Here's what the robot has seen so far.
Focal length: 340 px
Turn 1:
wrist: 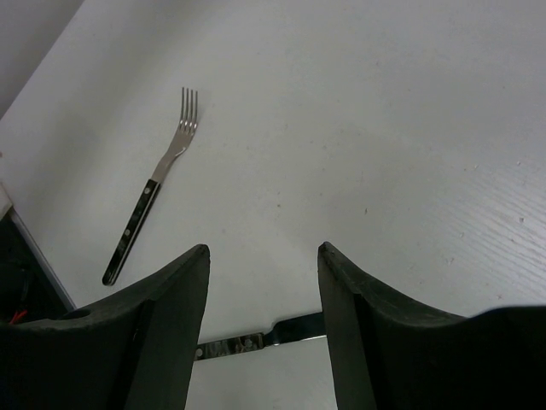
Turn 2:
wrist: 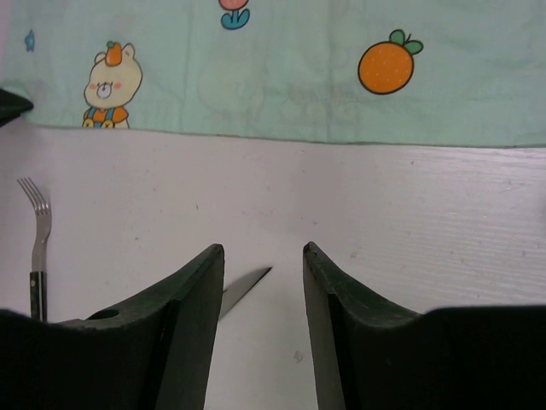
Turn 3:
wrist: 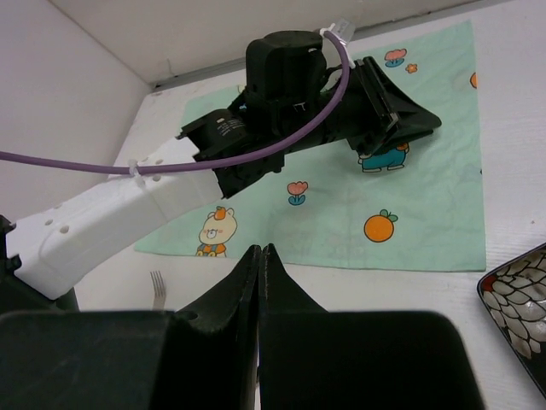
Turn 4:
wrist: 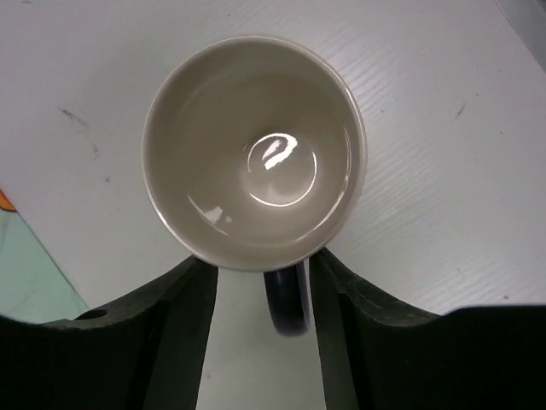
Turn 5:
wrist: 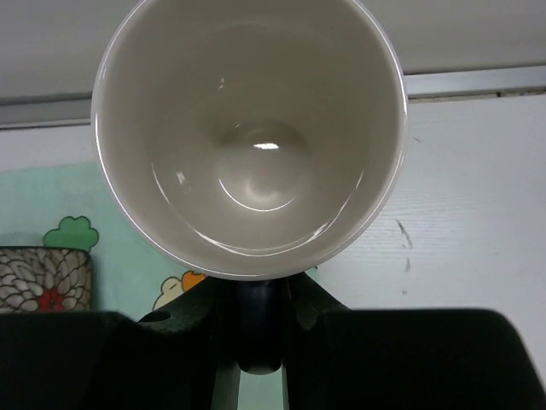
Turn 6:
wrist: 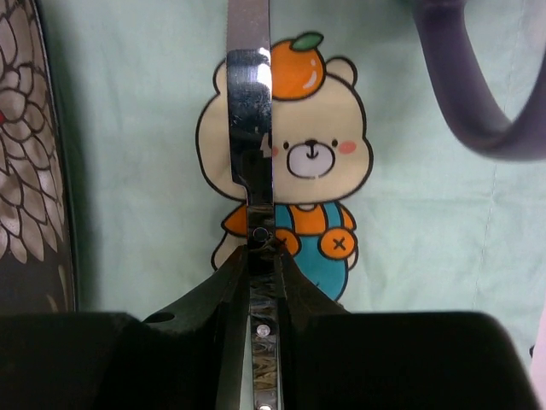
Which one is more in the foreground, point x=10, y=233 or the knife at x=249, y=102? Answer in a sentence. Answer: The knife at x=249, y=102 is the nearer one.
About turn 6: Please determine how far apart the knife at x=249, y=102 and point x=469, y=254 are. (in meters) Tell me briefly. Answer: approx 0.110 metres
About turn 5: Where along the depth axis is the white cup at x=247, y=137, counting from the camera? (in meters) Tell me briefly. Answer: 0.131 metres from the camera.
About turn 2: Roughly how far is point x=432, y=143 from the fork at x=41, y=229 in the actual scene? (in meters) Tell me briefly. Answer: 0.390 metres or so.
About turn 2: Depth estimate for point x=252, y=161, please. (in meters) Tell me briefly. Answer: Roughly 0.264 metres from the viewpoint.
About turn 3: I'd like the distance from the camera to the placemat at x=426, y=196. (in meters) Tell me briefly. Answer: 0.396 metres from the camera.
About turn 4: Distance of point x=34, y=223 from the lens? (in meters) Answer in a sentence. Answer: It's about 0.238 metres away.
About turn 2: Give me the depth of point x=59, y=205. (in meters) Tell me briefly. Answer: Estimated at 0.355 metres.
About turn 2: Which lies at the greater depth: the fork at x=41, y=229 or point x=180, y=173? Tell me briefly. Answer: Looks like the fork at x=41, y=229.
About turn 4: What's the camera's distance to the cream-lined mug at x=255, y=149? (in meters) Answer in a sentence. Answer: I'd estimate 0.148 metres.
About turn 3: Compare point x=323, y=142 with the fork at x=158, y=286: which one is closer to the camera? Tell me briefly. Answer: Closer: point x=323, y=142
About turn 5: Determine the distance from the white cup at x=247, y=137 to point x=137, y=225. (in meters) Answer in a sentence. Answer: It's about 0.062 metres.
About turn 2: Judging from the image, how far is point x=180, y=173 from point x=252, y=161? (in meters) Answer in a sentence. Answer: The distance is about 0.070 metres.
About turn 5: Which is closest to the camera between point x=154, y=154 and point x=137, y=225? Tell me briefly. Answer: point x=137, y=225
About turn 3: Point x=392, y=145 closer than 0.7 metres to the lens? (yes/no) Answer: Yes.
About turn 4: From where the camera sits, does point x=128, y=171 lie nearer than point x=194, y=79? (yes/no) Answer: No.
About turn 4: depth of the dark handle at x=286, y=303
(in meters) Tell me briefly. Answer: 0.137 metres from the camera.
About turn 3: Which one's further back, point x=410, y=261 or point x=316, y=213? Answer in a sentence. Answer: Point x=316, y=213 is more distant.
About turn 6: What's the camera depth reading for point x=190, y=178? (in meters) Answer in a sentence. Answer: It's about 0.145 metres away.
